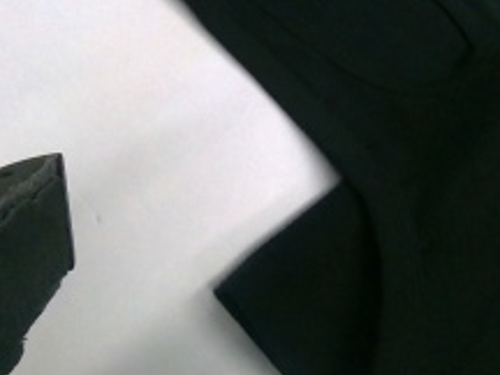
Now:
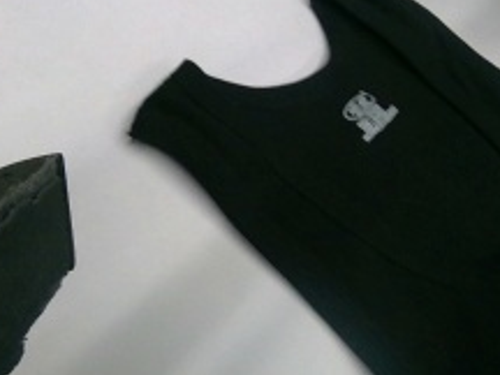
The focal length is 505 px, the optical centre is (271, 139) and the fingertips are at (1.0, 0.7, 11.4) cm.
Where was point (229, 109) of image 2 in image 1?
out of view
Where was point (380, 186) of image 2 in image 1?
[337, 20]
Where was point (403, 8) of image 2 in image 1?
out of view
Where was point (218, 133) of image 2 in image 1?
out of view
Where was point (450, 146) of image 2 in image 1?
[403, 4]
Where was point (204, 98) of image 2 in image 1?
out of view
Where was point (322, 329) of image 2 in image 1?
[271, 106]
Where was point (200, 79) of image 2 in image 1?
out of view
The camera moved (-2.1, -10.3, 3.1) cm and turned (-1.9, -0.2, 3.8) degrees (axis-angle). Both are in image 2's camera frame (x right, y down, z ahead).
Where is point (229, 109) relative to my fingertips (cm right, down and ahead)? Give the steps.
In image 1: out of view, so can't triangulate
Depth by eye ≈ 25.5 cm
Right of the camera = (x - centre x) × depth / focal length = (229 - 271) × 25.5 / 505 = -2.1 cm
Down from the camera = (y - centre y) × depth / focal length = (109 - 139) × 25.5 / 505 = -1.5 cm
Offset = (right, down, depth) - fingertips = (-2.1, -1.5, 25.5) - (1.0, 0.7, 11.4) = (-3.1, -2.2, 14.1) cm
Between the fingers? no
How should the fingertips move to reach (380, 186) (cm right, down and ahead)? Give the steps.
In image 1: (337, 20)
Lens distortion: small
Corrected for the turn = (337, 20) rotated by (1.9, 0.2, -3.8) degrees = (331, -2)
Disparity in y = -2 - 186 = -188 px
Pixels from centre = -2 - 139 = -141 px
Depth = (focal length × move down - pixels from centre × move ahead) / disparity = (505 × (-10.3) - (-141) × 3.1) / (-188) = (-5201.5 - (-437.1)) / (-188) = -4764.4 / (-188) = 25.3 cm
Right of the camera = (x - centre x) × depth / focal length = (380 - 271) × 25.3 / 505 = 5.5 cm
Down from the camera = (y - centre y) × depth / focal length = (186 - 139) × 25.3 / 505 = 2.4 cm
Offset = (right, down, depth) - fingertips = (5.5, 2.4, 25.3) - (1.0, 0.7, 11.4) = (4.5, 1.7, 13.9) cm
Between the fingers? no
